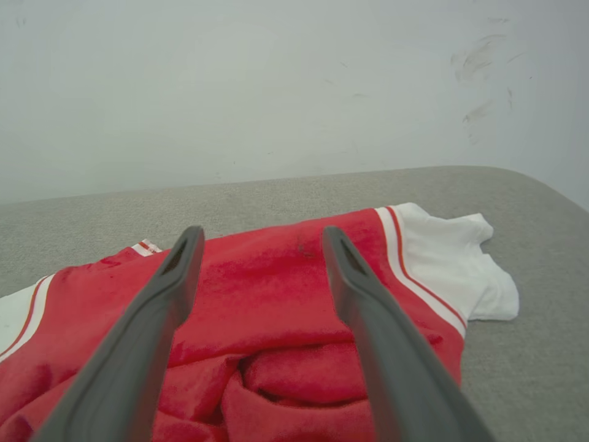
sensor-to-spot at [504, 132] distance (cm): 57.2
sensor-to-spot at [354, 309] distance (cm): 8.3
sensor-to-spot at [103, 19] distance (cm): 42.9
sensor-to-spot at [264, 175] distance (cm): 59.0
sensor-to-spot at [354, 235] distance (cm): 21.9
sensor-to-spot at [343, 341] distance (cm): 16.3
lens-to-spot at [192, 258] distance (cm): 8.9
measured distance the spot at [103, 19] to the spot at [354, 309] (cm): 58.2
